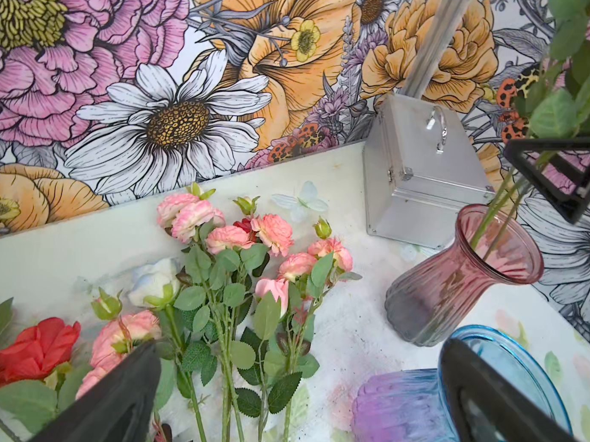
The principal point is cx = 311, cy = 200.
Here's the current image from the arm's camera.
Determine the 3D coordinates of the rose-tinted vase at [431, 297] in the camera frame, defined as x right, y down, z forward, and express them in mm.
(172, 129, 390)

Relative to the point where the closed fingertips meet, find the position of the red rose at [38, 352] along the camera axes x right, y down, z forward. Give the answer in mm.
(-292, 111, 220)

